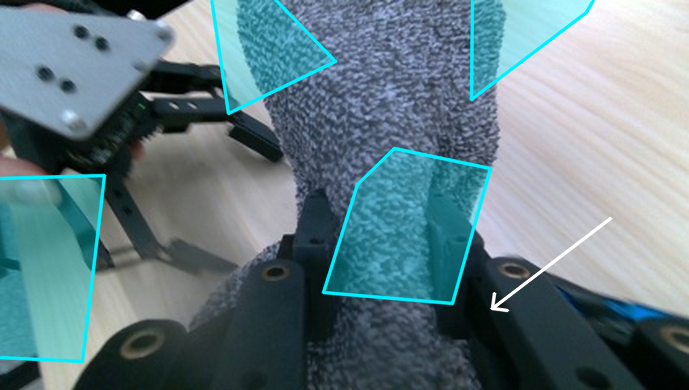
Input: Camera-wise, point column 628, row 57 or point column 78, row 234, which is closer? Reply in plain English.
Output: Of point column 628, row 57 and point column 78, row 234, the shallower in depth is point column 78, row 234.
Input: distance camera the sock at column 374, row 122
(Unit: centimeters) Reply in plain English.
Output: Judging by eye, the sock at column 374, row 122 is 8.6 centimeters from the camera.
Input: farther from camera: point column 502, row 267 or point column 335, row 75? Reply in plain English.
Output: Of point column 502, row 267 and point column 335, row 75, the camera is farther from point column 335, row 75.
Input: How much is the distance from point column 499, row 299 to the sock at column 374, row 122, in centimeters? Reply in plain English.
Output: Straight-line distance, point column 499, row 299 to the sock at column 374, row 122: 4.8 centimeters.
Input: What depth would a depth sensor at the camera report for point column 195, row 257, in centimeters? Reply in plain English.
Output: The camera sees point column 195, row 257 at a depth of 19.7 centimeters.
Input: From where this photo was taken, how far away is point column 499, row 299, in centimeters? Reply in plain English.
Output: Judging by eye, point column 499, row 299 is 6.1 centimeters from the camera.
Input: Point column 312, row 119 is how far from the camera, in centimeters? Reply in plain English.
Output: From the lens, point column 312, row 119 is about 9.2 centimeters away.
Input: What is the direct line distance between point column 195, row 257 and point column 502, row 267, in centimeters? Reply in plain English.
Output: Measured in 3D, the distance from point column 195, row 257 to point column 502, row 267 is 17.2 centimeters.
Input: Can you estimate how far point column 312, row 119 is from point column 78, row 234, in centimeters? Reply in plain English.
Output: In the real scene, point column 78, row 234 and point column 312, row 119 are separated by 14.5 centimeters, point to point.
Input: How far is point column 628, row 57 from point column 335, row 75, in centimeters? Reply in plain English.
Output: Taking depth into account, point column 628, row 57 and point column 335, row 75 are 25.8 centimeters apart.
